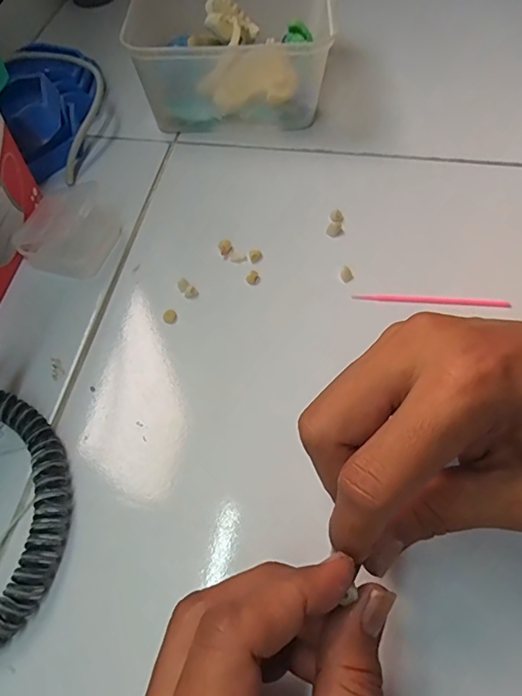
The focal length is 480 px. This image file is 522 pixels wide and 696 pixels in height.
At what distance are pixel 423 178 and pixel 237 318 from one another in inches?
7.15

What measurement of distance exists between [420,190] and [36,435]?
12.72 inches

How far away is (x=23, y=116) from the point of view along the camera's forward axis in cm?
34.3

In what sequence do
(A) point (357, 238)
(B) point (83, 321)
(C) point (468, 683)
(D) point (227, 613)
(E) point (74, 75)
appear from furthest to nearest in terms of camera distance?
(E) point (74, 75)
(A) point (357, 238)
(B) point (83, 321)
(C) point (468, 683)
(D) point (227, 613)

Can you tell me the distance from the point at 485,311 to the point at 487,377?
167 mm

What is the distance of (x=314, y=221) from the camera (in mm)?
355

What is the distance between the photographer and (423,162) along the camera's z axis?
38.1 centimetres

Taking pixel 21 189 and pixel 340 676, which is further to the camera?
pixel 21 189

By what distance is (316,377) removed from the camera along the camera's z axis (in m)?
0.35

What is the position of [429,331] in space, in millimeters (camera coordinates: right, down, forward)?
(61, -6, 177)

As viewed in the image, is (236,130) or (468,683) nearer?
(468,683)

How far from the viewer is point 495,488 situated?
17.4cm

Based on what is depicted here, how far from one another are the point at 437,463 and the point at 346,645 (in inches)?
2.68

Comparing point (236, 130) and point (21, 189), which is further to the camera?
point (236, 130)

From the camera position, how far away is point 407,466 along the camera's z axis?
15.6 centimetres

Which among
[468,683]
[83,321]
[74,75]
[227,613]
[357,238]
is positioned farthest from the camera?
[74,75]

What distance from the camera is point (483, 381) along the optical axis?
154 mm

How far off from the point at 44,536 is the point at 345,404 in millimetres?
156

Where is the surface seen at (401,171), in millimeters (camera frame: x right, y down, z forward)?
(111, -139, 383)

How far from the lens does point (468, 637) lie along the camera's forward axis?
0.21 meters

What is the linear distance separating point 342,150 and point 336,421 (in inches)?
11.29

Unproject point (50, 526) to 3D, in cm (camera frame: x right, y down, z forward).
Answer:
(-10.1, 8.6, 22.8)

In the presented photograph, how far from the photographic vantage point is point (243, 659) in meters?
0.14
